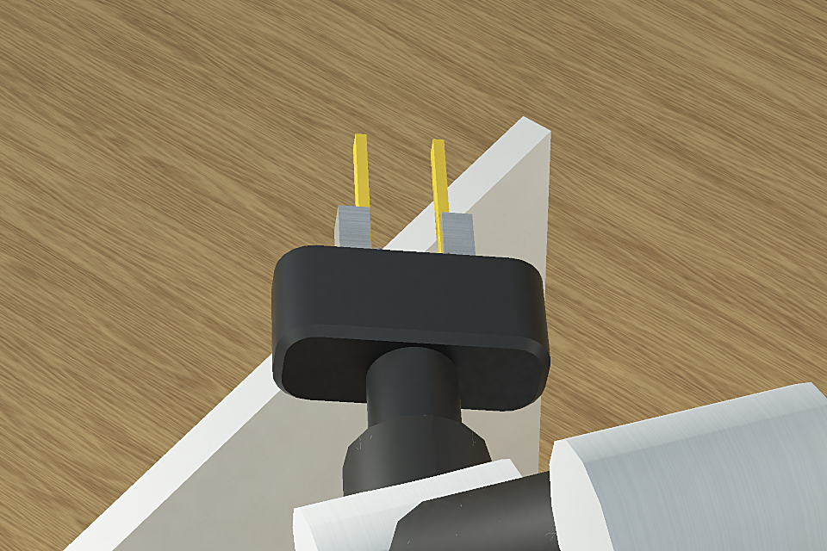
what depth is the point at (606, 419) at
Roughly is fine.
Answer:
roughly 277 cm
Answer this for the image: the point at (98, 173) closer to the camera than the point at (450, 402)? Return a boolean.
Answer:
false
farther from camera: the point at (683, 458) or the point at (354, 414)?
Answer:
the point at (354, 414)
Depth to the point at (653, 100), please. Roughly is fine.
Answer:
roughly 304 cm
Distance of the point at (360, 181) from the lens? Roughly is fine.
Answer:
roughly 159 cm
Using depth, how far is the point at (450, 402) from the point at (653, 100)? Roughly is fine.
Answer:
roughly 160 cm
